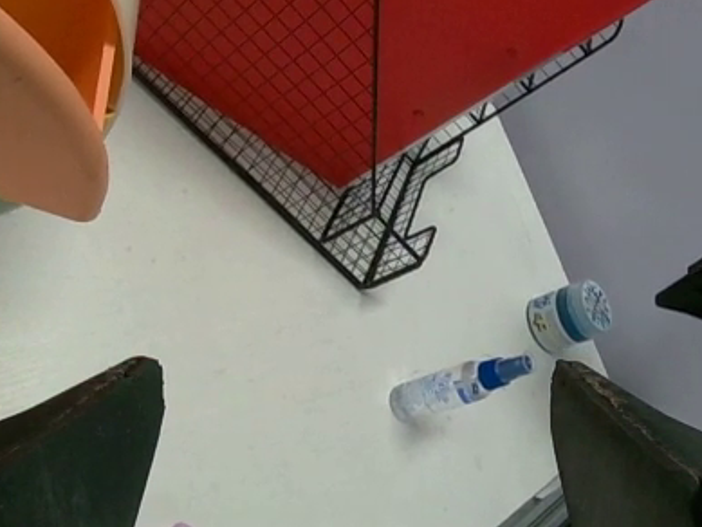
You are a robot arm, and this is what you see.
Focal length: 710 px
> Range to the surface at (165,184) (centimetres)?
Maybe 51.1 centimetres.
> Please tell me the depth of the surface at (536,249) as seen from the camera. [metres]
Roughly 0.860 metres.
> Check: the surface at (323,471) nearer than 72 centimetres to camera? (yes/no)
yes
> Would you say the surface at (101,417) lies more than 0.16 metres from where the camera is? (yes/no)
no
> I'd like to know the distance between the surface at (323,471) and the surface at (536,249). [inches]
18.0 inches or so.
